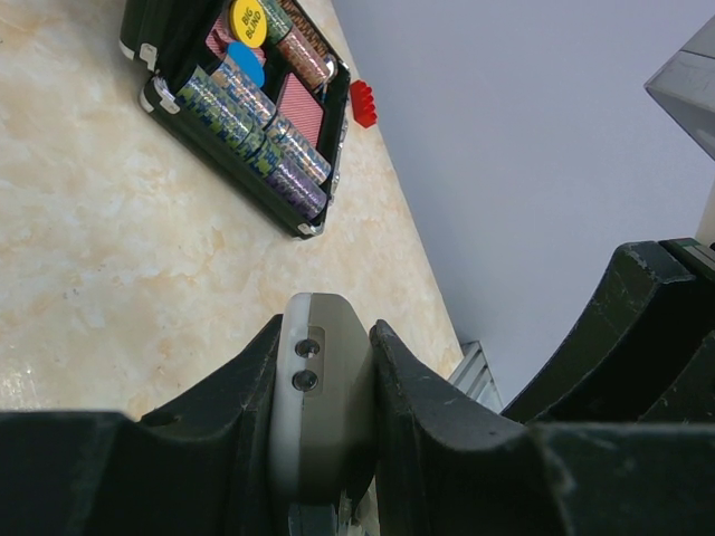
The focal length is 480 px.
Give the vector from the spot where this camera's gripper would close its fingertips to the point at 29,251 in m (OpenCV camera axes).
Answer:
(-0.191, -0.029, 0.132)

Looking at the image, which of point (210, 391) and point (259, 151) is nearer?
point (210, 391)

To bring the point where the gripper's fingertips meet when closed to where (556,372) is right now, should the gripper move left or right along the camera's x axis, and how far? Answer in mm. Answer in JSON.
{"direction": "right", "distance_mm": 70}

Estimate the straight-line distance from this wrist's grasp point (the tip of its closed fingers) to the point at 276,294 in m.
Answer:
0.319

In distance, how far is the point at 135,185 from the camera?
359 millimetres

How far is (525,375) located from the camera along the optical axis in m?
0.832

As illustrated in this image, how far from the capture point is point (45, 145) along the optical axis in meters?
0.308

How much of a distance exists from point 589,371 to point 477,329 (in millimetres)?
725

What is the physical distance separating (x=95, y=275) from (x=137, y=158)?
0.107 m

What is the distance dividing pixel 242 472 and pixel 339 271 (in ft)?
1.620

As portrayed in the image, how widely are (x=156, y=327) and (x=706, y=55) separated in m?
0.332

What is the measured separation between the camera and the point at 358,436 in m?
0.094

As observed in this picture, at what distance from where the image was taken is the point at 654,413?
12.3 cm

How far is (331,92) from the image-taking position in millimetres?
624

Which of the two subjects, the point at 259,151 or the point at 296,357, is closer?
the point at 296,357

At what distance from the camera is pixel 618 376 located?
0.140 metres

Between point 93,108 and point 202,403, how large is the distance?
13.66 inches

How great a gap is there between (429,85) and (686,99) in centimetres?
73.8

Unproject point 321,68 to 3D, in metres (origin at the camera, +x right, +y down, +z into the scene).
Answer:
(-0.045, -0.240, 0.579)

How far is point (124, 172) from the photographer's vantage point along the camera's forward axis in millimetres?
355

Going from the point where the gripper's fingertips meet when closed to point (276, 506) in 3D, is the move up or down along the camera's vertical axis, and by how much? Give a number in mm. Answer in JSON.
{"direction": "down", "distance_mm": 26}

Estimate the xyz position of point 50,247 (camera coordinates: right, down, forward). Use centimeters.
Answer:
(-19.4, -1.3, 29.2)

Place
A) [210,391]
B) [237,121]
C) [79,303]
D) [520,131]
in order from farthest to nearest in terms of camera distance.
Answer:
[520,131], [237,121], [79,303], [210,391]

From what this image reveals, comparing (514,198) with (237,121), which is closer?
(237,121)

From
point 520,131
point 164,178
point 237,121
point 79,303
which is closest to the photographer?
point 79,303

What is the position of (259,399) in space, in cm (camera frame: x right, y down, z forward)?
(-1.8, 2.4, 8.5)

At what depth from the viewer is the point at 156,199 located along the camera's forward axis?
1.221ft
